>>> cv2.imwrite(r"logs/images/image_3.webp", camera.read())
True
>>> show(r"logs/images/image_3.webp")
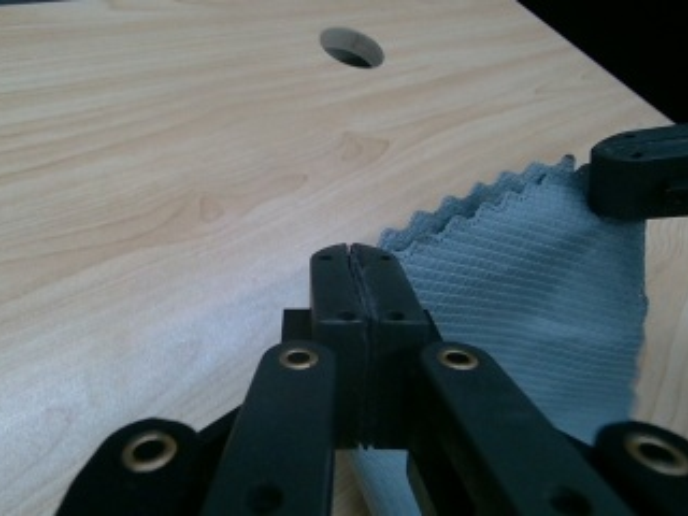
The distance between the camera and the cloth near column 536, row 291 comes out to 15 cm.
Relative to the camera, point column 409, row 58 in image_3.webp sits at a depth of 36 cm.
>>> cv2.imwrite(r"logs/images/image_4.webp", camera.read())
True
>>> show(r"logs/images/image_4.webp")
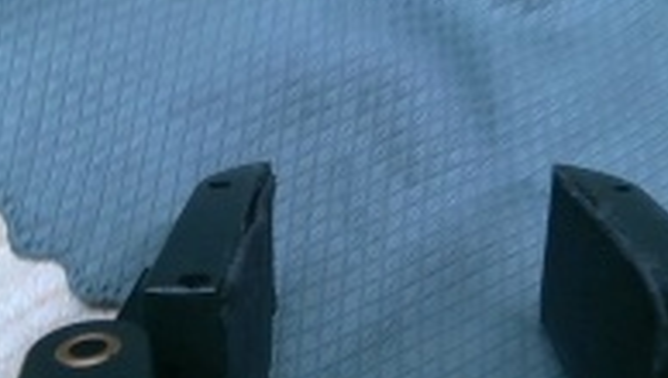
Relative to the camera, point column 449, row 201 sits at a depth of 11 cm.
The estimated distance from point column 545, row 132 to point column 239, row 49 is 5 cm.
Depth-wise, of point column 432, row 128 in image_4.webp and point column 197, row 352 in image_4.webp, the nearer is point column 197, row 352 in image_4.webp.
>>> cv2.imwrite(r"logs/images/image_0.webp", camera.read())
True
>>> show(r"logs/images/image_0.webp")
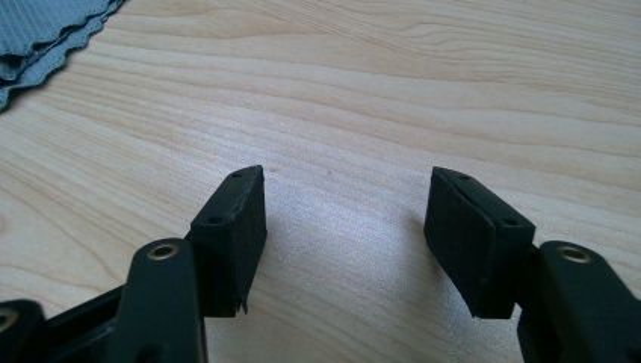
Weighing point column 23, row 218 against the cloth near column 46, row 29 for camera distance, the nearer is point column 23, row 218.
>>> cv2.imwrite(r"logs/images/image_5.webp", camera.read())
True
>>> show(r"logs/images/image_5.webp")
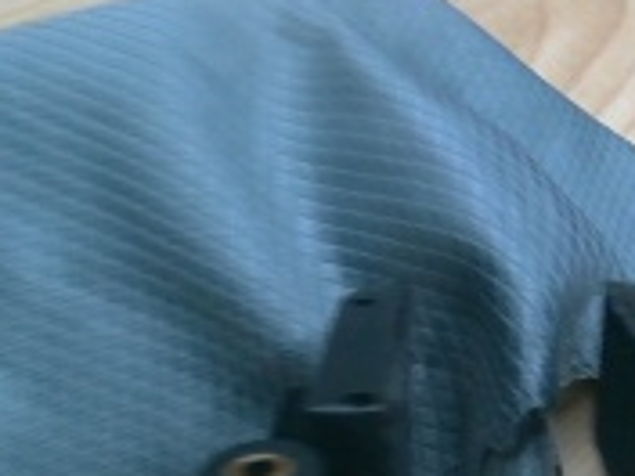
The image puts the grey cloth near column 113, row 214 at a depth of 11 cm.
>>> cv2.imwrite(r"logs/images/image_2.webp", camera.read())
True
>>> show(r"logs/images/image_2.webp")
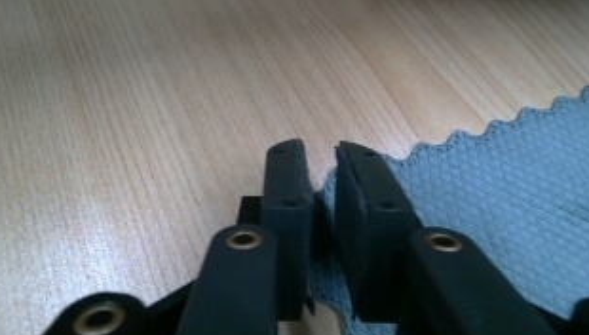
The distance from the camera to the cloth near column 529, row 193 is 11 cm.
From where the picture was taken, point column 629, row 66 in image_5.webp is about 21 cm away.
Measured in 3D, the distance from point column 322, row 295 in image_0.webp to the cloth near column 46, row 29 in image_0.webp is 18 cm.
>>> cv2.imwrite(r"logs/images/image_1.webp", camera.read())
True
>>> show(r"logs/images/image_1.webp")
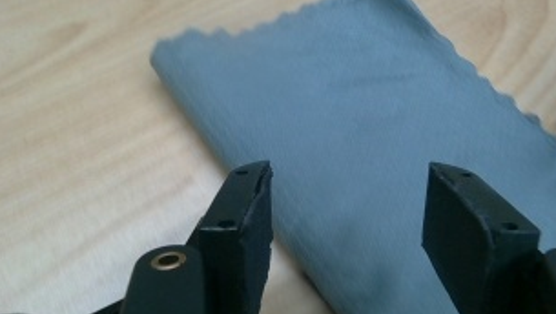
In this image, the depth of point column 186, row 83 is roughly 16 cm.
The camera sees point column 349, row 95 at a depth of 16 cm.
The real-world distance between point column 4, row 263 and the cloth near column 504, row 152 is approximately 18 cm.
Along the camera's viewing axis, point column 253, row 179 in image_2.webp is 12 cm out.
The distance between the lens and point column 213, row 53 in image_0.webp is 15 cm.
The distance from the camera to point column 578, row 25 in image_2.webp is 16 cm.
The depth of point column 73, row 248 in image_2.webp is 10 cm.
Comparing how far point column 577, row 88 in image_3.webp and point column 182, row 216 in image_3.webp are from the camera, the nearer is point column 182, row 216 in image_3.webp.
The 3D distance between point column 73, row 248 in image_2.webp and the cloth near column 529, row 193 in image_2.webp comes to 12 cm.
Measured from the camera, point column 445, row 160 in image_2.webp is 12 cm away.
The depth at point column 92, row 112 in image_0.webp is 13 cm.
